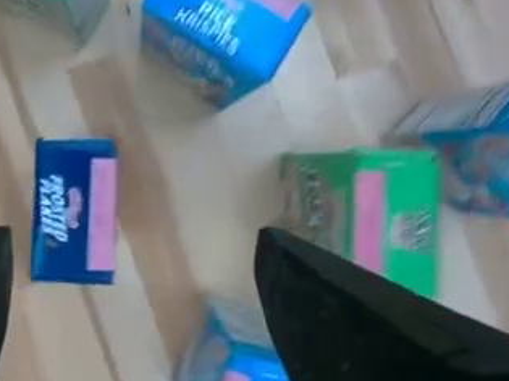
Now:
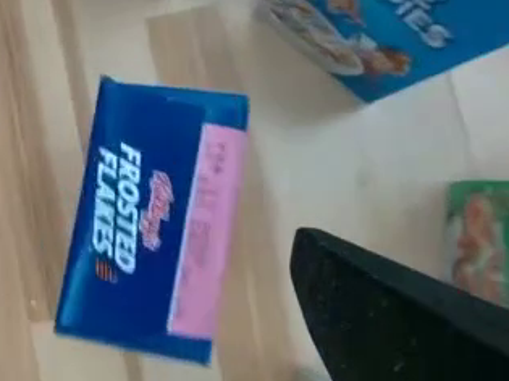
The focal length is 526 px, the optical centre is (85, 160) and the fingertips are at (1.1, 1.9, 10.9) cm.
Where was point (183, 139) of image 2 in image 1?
[82, 169]
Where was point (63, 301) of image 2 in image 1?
[33, 262]
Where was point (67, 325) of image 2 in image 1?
[37, 274]
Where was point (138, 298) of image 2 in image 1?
[71, 253]
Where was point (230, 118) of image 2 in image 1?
[106, 153]
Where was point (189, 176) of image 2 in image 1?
[88, 188]
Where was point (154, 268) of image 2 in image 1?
[76, 238]
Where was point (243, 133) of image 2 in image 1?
[115, 160]
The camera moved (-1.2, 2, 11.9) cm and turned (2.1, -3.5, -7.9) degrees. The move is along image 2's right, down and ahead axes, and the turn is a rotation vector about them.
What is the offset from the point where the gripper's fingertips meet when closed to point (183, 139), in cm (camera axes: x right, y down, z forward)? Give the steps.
Same point in image 1: (82, 169)
Lens distortion: small
Corrected for the turn = (82, 169) rotated by (-2.1, 3.5, 7.9) degrees = (112, 190)
Parallax in x = 112 - 183 = -71 px
Pixels from centre = 112 - 85 = 27 px
Depth = (focal length · move right - pixels from centre · move ahead) / parallax = (526 · (-1.2) - 27 · 11.9) / (-71) = (-631.2 - 321.3) / (-71) = -952.5 / (-71) = 13.4 cm
Right of the camera = (x - centre x) · depth / focal length = (183 - 85) · 13.4 / 526 = 2.5 cm
Down from the camera = (y - centre y) · depth / focal length = (139 - 160) · 13.4 / 526 = -0.5 cm
From the fingertips = (right, down, depth) - fingertips = (2.5, -0.5, 13.4) - (1.1, 1.9, 10.9) = (1.4, -2.4, 2.5) cm
Between the fingers? no
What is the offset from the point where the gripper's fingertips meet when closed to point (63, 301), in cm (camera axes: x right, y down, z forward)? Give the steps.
Same point in image 1: (33, 262)
Lens distortion: small, but the point shifts too little to triangulate reliably
Estimated depth ≈ 13.8 cm
Right of the camera = (x - centre x) · depth / focal length = (63 - 85) · 13.8 / 526 = -0.6 cm
Down from the camera = (y - centre y) · depth / focal length = (301 - 160) · 13.8 / 526 = 3.7 cm
From the fingertips = (right, down, depth) - fingertips = (-0.6, 3.7, 13.8) - (1.1, 1.9, 10.9) = (-1.7, 1.8, 2.9) cm
Between the fingers? no
